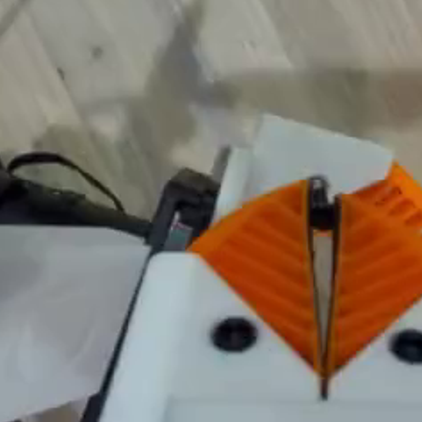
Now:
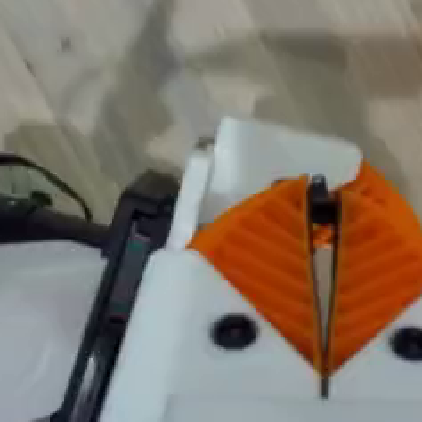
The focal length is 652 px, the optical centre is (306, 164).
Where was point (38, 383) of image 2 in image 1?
[83, 361]
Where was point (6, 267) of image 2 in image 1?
[64, 244]
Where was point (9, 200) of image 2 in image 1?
[54, 191]
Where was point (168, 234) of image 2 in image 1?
[210, 222]
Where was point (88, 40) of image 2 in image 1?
[118, 48]
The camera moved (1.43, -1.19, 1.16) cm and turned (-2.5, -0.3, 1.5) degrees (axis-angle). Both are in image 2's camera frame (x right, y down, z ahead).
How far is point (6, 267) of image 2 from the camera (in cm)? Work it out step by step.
Same point in image 1: (64, 244)
Lens distortion: small
Corrected for the turn = (64, 244) rotated by (2.5, 0.3, -1.5) degrees = (71, 221)
Disparity in x = 71 - 6 = 65 px
Pixels from centre = 71 - 306 = -235 px
Depth = (focal length * move right - pixels from centre * move ahead) / disparity = (652 * 1.43 - (-235) * 1.16) / 65 = (932.36 - (-272.6)) / 65 = 1204.96 / 65 = 18.5 cm
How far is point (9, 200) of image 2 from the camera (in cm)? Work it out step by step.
Same point in image 1: (54, 191)
Lens distortion: small
Corrected for the turn = (54, 191) rotated by (2.5, 0.3, -1.5) degrees = (59, 169)
Disparity in x = 59 - 9 = 50 px
Pixels from centre = 59 - 306 = -247 px
Depth = (focal length * move right - pixels from centre * move ahead) / disparity = (652 * 1.43 - (-247) * 1.16) / 50 = (932.36 - (-286.52)) / 50 = 1218.88 / 50 = 24.4 cm
